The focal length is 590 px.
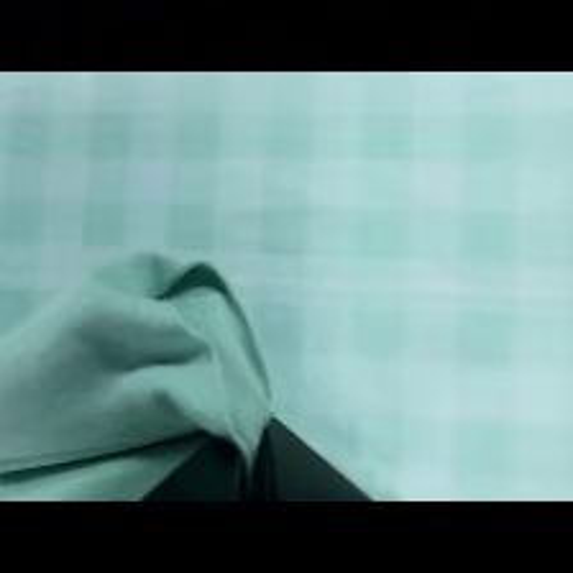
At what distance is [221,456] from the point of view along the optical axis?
15.8cm

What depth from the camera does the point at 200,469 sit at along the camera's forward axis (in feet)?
0.487

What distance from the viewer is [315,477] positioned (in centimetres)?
14.4

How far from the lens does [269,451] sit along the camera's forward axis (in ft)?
0.554

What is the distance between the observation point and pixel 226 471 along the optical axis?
0.149 m
